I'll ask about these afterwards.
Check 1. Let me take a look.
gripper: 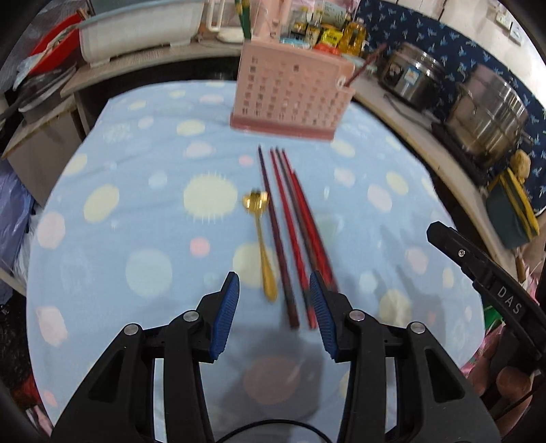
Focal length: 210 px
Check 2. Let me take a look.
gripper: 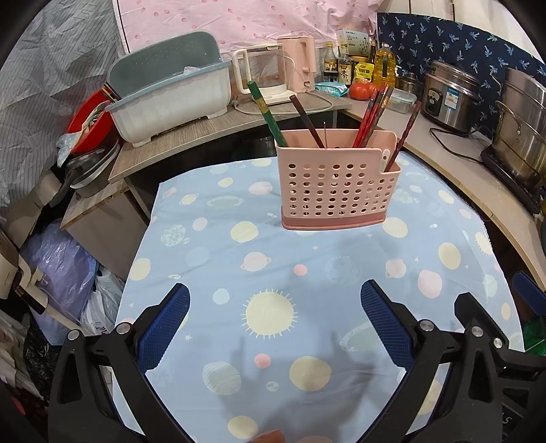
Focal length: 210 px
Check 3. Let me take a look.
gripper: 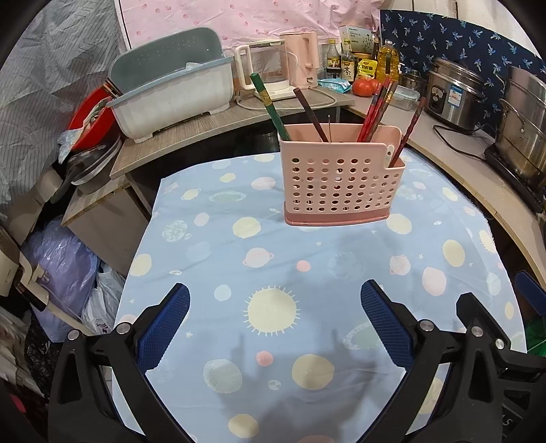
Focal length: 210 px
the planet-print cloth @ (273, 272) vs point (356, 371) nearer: Point (356, 371).
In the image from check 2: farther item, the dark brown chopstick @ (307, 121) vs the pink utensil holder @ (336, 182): The pink utensil holder.
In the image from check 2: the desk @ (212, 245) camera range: 336 millimetres.
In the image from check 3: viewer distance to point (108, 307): 645 millimetres.
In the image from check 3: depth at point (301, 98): 195 millimetres.
